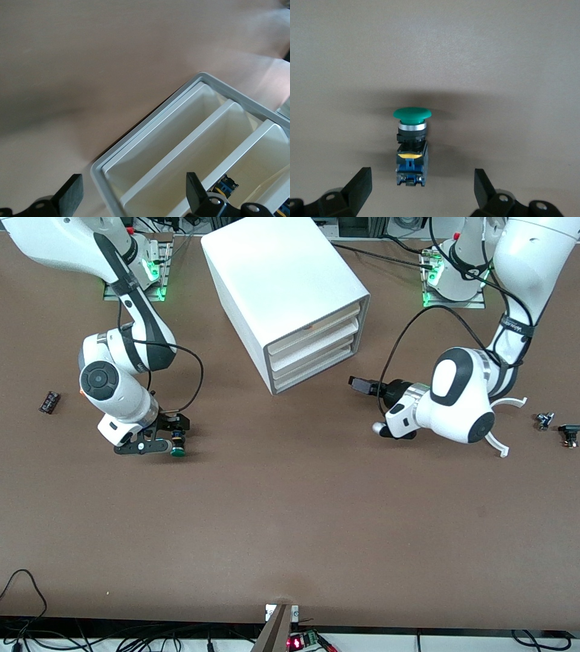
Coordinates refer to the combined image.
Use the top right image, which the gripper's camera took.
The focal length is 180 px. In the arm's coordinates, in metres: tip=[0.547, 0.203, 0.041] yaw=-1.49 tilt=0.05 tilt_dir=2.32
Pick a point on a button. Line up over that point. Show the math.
Button: at (411, 144)
Going straight down, the gripper lands at: (426, 165)
Error right in the picture ≈ -0.014 m
Error up in the picture ≈ 0.021 m
Picture right, in the arm's axes = (cos(yaw), sin(yaw)) = (cos(-1.49), sin(-1.49)) = (0.081, -0.997)
Picture up, in the arm's axes = (-sin(yaw), cos(yaw)) = (0.997, 0.081)
Move = error right * picture right + error up * picture up = -0.014 * (0.081, -0.997) + 0.021 * (0.997, 0.081) = (0.020, 0.016) m
New position = tip + move = (0.547, 0.203) + (0.020, 0.016) = (0.567, 0.219) m
Length of the move = sqrt(0.020^2 + 0.016^2) = 0.026 m
Already lined up (within 0.02 m)? 0.026 >= 0.02, so no
